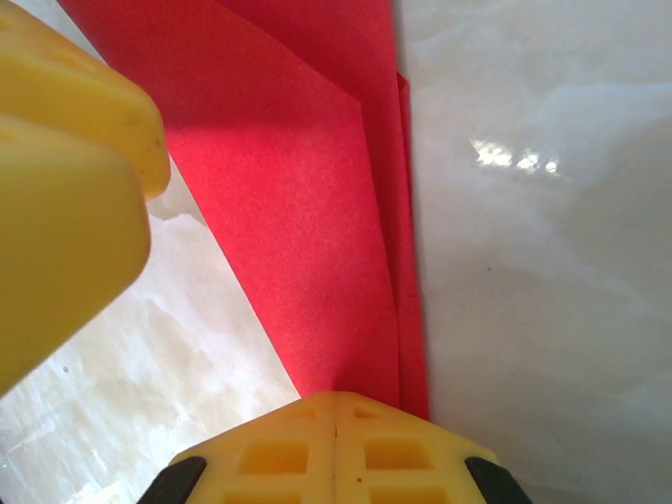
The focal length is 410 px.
move needed by the fingertips to reach the red paper near <297, 183>, gripper frame
(in cm) Roughly is fine. Use signs: + is right and down and forward. Answer: -1, -5, 1
